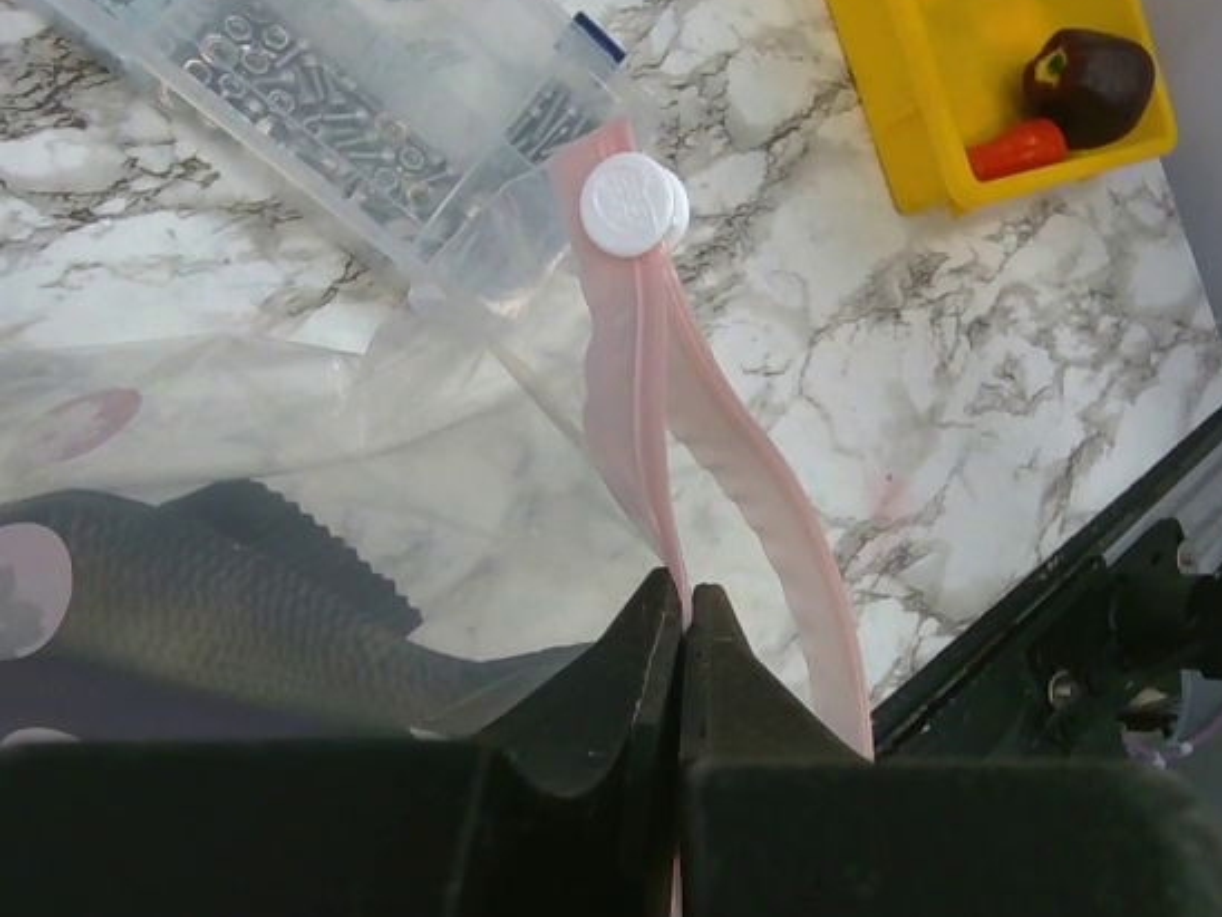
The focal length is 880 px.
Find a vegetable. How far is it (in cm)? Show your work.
Position in the image: (1093, 76)
Endpoints: (1045, 48), (1137, 121)
Span in the image = √((1137 − 1045)² + (121 − 48)²) = 117 px
Actual span ≈ 7.8 cm
Distance from the camera = focal length × actual span / span in the image = 880 × 7.8 / 117 = 58.7 cm
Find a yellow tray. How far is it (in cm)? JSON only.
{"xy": [939, 99], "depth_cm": 46.7}
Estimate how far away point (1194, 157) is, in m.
0.721
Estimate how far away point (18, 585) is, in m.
0.274
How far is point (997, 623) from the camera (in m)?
0.544
